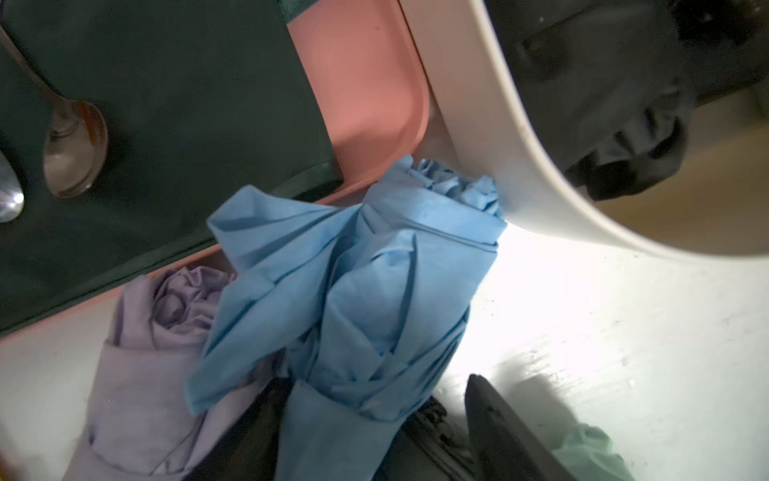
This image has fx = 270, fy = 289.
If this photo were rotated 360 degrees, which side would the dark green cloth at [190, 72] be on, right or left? left
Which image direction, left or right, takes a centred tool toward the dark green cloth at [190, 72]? left
